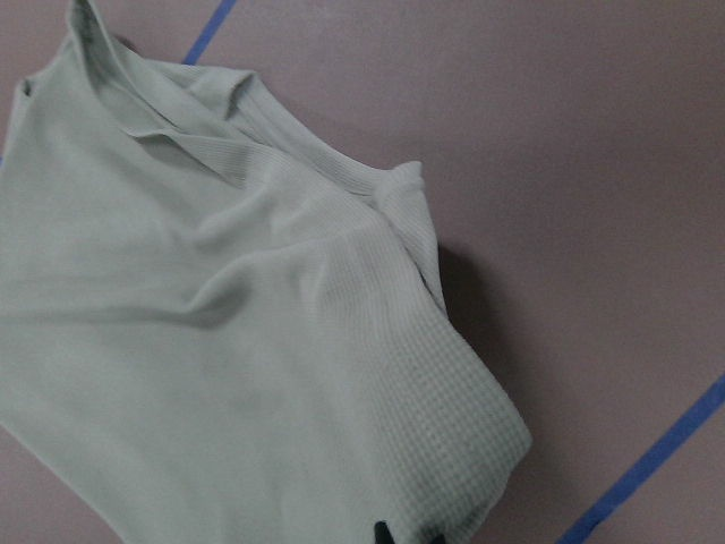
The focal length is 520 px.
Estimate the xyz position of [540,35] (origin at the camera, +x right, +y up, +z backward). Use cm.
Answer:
(10.4, 13.8, -30.9)

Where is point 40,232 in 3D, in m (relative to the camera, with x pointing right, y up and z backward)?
(-0.252, 0.029, -0.406)

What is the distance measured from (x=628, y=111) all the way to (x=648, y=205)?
55mm

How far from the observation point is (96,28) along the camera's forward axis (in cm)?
39.6

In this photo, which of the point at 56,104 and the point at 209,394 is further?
the point at 56,104

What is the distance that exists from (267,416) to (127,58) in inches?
10.96

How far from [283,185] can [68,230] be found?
0.610 ft

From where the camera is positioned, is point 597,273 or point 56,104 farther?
point 56,104

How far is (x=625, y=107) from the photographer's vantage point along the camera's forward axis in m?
0.294

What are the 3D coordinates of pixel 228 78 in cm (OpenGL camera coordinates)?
(-9.6, 13.6, -37.1)

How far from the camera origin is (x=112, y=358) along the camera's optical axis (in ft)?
1.268

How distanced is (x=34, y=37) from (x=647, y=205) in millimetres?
472

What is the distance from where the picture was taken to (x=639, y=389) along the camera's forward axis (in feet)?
0.931

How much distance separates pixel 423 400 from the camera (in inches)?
7.64

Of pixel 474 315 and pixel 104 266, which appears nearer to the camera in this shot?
pixel 474 315

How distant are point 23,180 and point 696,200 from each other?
1.546ft

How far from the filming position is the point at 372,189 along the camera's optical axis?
32.5 centimetres

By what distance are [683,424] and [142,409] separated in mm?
346

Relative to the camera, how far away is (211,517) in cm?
35.7

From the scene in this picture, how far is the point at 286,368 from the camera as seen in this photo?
33.3 cm

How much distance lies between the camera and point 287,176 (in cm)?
33.2

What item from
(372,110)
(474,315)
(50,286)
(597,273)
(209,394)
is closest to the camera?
(597,273)

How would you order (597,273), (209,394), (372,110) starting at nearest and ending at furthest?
1. (597,273)
2. (372,110)
3. (209,394)
